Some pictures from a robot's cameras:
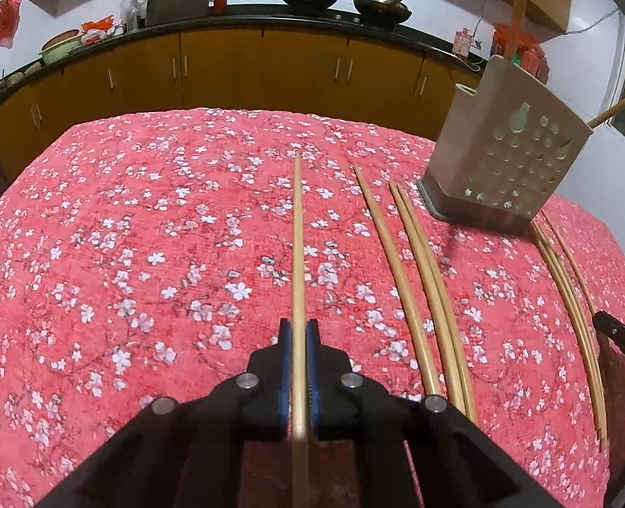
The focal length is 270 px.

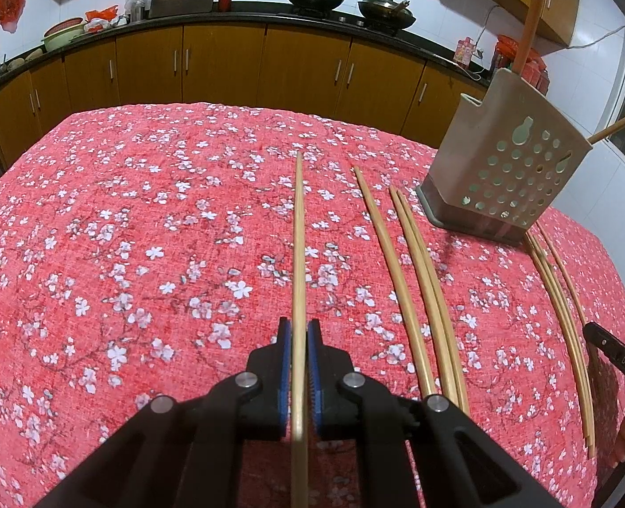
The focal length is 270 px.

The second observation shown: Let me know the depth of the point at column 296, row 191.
Maybe 199mm.
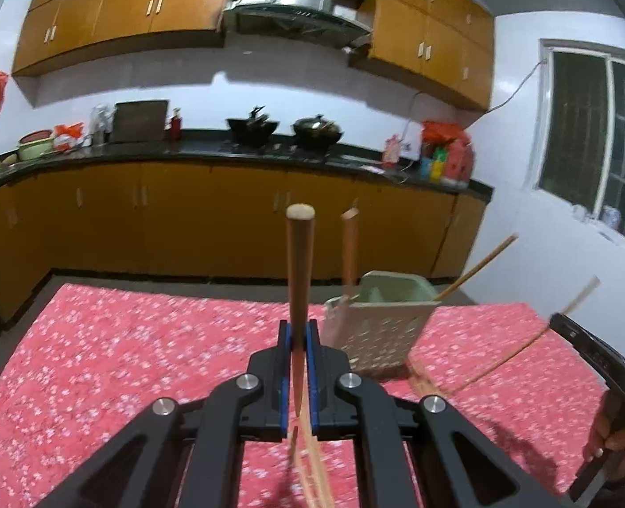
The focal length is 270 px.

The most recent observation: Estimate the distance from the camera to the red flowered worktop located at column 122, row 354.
The camera is 298mm from the red flowered worktop located at column 122, row 354.
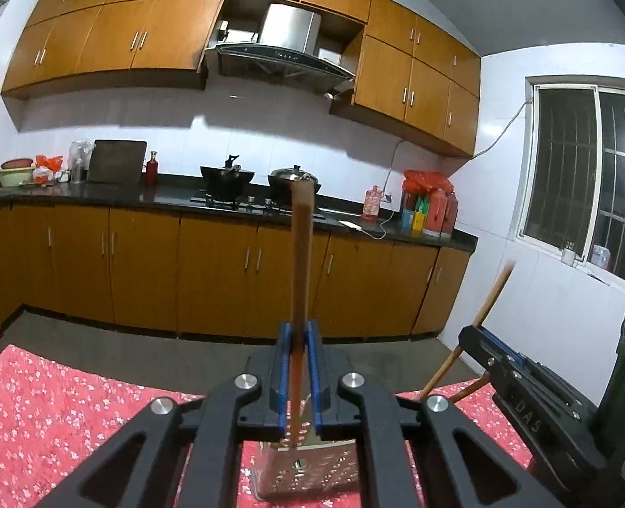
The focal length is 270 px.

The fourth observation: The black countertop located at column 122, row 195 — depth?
Roughly 1148mm.
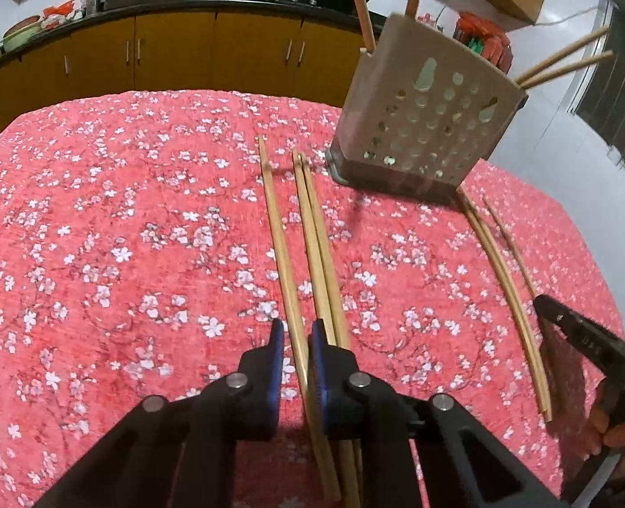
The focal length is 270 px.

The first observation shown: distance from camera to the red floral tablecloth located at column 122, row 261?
Its depth is about 139mm.
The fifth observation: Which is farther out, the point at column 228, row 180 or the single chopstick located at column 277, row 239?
Looks like the point at column 228, row 180.
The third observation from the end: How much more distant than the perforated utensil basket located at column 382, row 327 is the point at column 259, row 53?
It's 1171mm farther away.
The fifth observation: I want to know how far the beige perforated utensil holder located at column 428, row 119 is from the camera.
175mm, roughly.
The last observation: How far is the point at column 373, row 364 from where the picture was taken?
Depth: 132mm.
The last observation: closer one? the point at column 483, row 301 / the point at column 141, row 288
the point at column 141, row 288
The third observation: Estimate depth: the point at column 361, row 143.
Depth: 1949mm.
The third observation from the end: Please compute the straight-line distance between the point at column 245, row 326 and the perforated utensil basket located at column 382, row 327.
Somewhere around 221mm.
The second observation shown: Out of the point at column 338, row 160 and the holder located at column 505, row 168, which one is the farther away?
The point at column 338, row 160 lies farther out.
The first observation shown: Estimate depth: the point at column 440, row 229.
Around 206mm.
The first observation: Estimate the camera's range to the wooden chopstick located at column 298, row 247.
Close to 161mm.
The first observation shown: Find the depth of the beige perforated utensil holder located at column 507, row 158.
Its depth is about 164mm.
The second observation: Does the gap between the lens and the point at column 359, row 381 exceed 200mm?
no
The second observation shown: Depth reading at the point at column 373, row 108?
Close to 1218mm.
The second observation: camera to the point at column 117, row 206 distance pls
I'd estimate 159mm.
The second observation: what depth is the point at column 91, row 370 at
Somewhere near 89mm.
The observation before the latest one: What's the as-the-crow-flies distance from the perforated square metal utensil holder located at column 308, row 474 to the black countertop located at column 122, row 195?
That's roughly 1465mm.
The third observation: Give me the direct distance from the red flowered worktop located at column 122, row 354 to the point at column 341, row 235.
Around 1410mm.
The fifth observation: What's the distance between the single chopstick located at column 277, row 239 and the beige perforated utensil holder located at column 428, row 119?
I'd say 144mm.
